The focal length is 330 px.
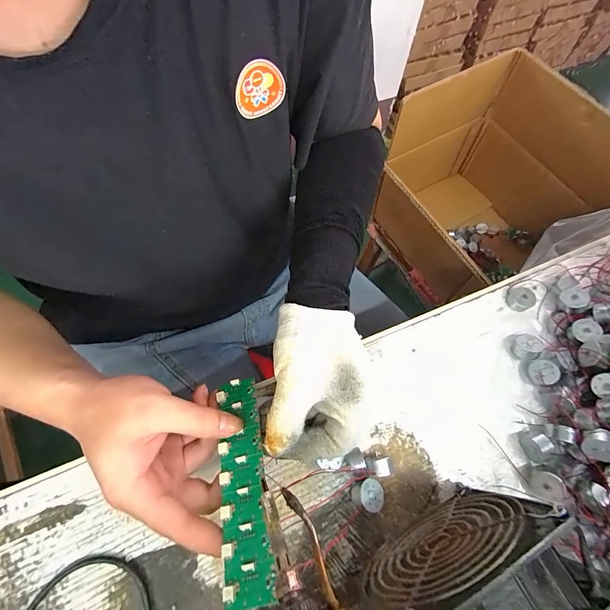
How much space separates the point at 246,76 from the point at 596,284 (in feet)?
1.258

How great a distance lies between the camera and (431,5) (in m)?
1.016

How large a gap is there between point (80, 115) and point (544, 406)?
17.05 inches

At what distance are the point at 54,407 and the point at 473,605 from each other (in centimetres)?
28.1

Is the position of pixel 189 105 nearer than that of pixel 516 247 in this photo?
Yes

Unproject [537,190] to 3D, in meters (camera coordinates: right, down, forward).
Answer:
(0.472, -0.232, 0.661)

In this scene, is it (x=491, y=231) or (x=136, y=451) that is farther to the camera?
(x=491, y=231)

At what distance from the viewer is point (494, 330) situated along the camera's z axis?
0.337m

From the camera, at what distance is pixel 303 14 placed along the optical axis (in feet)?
0.707

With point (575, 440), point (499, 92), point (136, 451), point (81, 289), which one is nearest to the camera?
point (136, 451)

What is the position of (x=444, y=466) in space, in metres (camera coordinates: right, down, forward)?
(0.123, 0.142, 0.287)

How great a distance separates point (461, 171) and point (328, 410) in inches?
30.58

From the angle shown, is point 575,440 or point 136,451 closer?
point 136,451

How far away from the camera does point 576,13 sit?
1.273 m

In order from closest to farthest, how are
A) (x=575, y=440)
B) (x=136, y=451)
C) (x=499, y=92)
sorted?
1. (x=136, y=451)
2. (x=575, y=440)
3. (x=499, y=92)

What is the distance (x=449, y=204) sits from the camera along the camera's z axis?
77.3 centimetres

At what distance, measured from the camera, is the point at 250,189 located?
31.6cm

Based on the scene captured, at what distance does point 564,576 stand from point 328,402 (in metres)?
0.148

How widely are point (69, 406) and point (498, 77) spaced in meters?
0.827

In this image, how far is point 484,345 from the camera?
0.331 metres

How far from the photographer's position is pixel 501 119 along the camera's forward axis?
2.167 feet

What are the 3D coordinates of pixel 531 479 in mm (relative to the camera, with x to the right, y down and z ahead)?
(194, 149, 280)

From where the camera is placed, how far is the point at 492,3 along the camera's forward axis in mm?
1133
